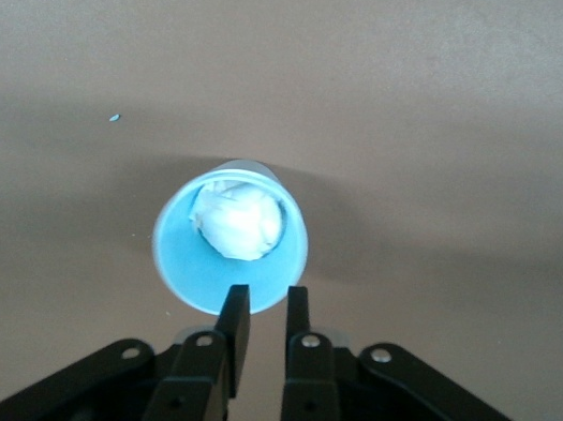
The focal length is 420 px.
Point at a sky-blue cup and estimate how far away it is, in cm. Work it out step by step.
Location: (196, 271)
Edge pixels: (197, 177), (264, 309)
Size in pixels = sqrt((264 - 197)**2 + (309 - 177)**2) = 148 px
Physical size ~ 8.0 cm
Distance = focal length * physical size / size in pixels = 420 * 8.0 / 148 = 22.7 cm
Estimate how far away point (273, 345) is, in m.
0.33
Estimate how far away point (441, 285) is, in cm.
32.5
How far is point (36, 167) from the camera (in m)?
0.30
